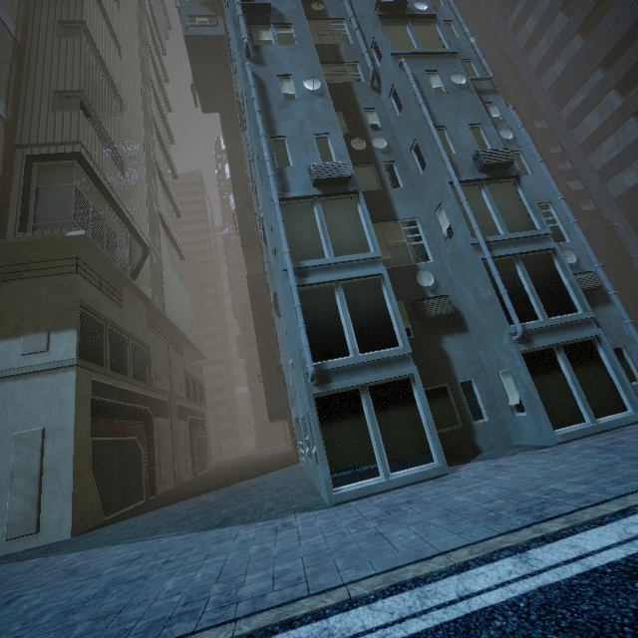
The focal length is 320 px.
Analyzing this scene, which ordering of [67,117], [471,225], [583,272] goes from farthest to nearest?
[67,117] > [583,272] > [471,225]

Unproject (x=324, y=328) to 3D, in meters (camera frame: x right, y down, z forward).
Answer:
(0.15, 0.26, 8.82)

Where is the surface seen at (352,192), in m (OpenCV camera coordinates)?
(1.08, -4.09, 10.34)

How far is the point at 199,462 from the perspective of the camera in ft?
94.6

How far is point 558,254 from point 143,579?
13454 mm

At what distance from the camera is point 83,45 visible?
18.8 meters

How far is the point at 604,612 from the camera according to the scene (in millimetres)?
2475

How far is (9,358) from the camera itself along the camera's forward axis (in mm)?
12531

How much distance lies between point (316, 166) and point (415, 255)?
470 cm

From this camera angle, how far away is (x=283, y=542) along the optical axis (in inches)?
219

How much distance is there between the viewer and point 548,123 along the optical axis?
28.4m

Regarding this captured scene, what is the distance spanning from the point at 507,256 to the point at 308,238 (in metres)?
6.43

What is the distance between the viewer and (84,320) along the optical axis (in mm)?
14281

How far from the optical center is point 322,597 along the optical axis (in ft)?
11.7

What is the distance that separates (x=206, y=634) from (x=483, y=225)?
38.8ft

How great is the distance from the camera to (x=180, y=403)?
85.0 ft

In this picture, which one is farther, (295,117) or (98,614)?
(295,117)

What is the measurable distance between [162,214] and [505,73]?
1386 inches

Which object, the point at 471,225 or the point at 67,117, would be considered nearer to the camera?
the point at 471,225

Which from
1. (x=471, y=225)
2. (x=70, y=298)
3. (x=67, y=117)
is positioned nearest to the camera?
(x=471, y=225)

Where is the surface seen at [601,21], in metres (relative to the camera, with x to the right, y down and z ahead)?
(21.04, -22.15, 23.75)

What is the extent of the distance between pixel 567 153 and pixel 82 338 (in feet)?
123

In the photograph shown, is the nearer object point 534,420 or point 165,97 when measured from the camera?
point 534,420
